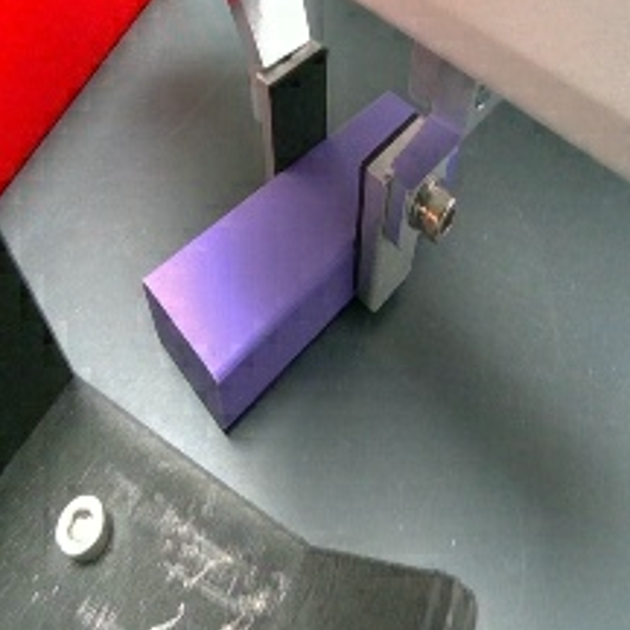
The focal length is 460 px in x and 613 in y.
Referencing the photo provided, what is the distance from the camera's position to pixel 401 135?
127mm

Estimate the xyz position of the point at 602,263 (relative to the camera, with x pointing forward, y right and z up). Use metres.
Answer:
(0.162, 0.103, 0.014)

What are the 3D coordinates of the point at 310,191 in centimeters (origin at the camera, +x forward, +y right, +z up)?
(14.4, -0.1, 2.9)

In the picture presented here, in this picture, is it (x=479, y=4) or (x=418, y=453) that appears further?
(x=418, y=453)

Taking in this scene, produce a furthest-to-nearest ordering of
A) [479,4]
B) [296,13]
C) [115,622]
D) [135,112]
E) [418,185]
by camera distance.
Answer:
1. [135,112]
2. [296,13]
3. [418,185]
4. [115,622]
5. [479,4]

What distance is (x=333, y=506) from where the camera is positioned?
0.382ft

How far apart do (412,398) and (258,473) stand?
4.7 cm

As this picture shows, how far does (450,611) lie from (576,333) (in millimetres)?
102

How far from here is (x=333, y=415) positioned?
12.8 centimetres

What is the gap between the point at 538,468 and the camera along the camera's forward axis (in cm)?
12.5

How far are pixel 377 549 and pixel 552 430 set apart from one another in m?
0.059

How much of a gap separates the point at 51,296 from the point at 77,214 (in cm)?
2.6

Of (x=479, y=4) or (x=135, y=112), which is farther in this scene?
(x=135, y=112)

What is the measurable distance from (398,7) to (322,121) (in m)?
0.080

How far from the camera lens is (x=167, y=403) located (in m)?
0.125

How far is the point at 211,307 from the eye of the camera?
127mm

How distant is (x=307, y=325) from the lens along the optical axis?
13.6cm

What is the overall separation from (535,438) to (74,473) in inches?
4.82

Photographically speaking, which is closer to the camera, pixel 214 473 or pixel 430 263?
pixel 214 473

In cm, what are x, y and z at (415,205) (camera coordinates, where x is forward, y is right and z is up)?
(12.0, 2.7, 2.2)

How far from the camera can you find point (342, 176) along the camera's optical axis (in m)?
0.147

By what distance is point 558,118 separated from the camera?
2.57 inches

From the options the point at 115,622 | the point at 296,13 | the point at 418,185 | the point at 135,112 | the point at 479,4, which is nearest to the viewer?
the point at 479,4
